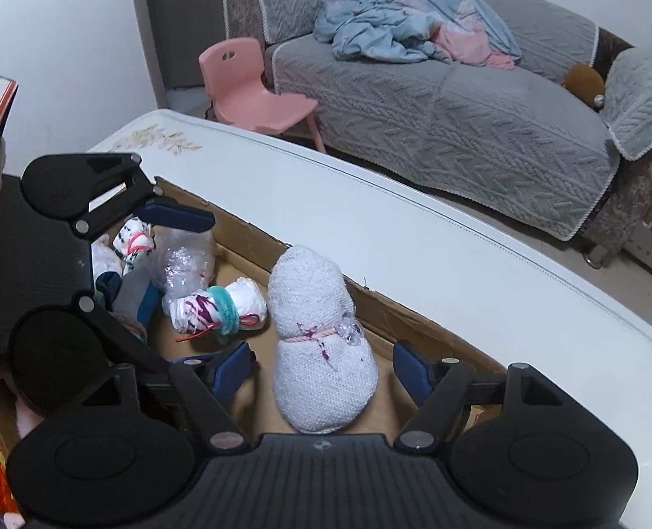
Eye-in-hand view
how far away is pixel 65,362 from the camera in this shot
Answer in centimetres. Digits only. 8.6
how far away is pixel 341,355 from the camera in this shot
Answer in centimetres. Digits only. 14.2
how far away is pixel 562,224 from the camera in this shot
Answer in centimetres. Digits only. 79.0
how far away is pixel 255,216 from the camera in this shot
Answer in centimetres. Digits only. 28.0
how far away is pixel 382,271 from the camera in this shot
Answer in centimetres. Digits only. 24.1
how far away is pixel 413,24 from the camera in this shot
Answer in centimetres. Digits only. 78.0
